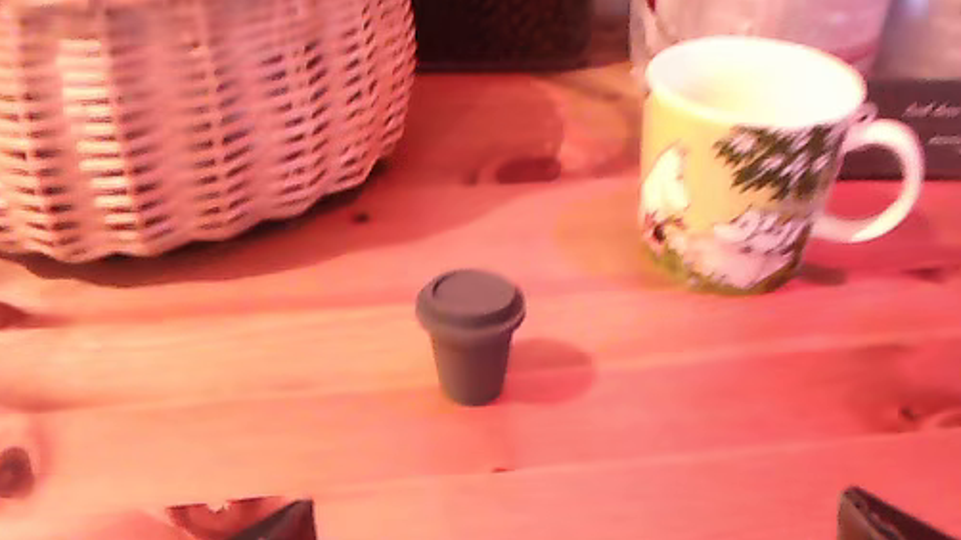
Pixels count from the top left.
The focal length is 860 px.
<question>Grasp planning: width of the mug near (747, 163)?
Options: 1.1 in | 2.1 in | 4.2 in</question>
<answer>4.2 in</answer>
